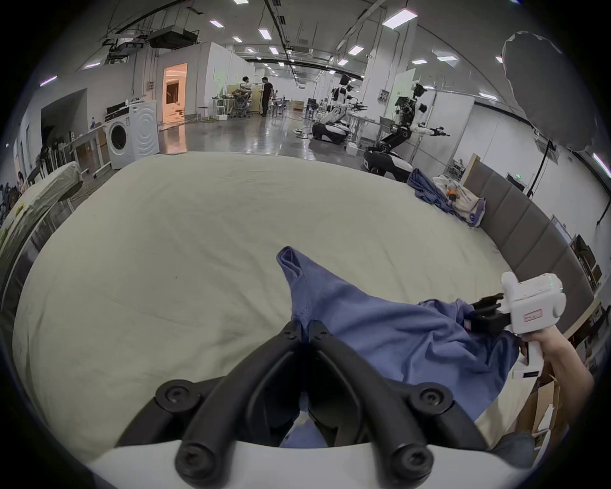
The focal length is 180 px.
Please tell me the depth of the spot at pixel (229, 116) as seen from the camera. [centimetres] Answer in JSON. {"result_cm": 453.1}
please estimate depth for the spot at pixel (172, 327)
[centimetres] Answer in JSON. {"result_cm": 19.0}
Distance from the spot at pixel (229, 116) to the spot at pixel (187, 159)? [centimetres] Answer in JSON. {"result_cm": 576.4}
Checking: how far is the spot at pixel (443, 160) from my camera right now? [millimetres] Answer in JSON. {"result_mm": 2022}
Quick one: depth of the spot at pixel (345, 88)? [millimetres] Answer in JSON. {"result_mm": 2654}
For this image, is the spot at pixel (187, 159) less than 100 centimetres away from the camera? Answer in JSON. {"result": true}
